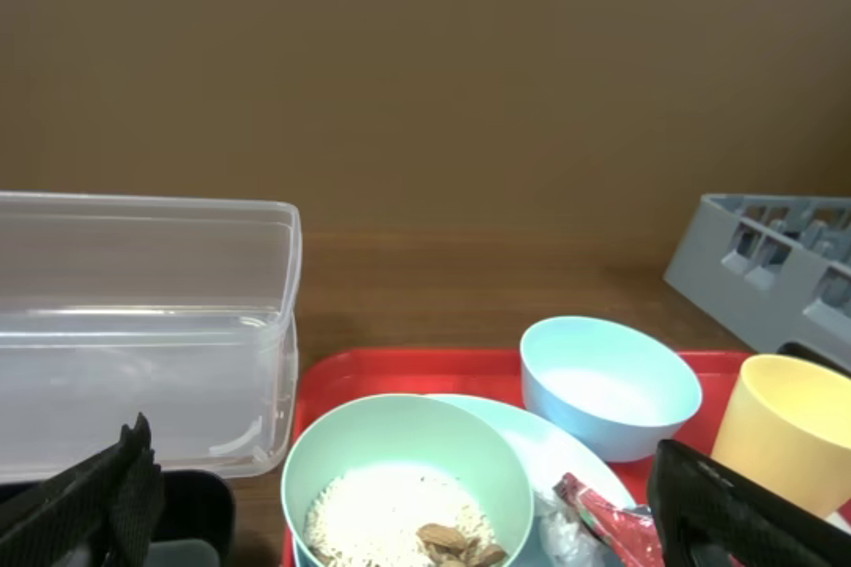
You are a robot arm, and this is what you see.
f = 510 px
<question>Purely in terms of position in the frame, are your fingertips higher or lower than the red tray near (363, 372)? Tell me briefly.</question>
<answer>The fingertips are lower in the frame.</answer>
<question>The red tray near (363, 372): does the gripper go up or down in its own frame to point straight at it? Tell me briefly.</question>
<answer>It's down in the gripper's frame.</answer>
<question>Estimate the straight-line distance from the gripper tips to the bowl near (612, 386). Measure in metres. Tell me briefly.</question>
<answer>0.344 metres in a straight line.</answer>
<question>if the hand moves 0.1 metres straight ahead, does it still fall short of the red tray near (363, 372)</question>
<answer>yes</answer>
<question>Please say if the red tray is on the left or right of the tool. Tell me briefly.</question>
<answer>Going by the photo, left.</answer>
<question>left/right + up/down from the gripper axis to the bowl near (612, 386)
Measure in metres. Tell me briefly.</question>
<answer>Move 0.161 metres right and 0.173 metres down.</answer>
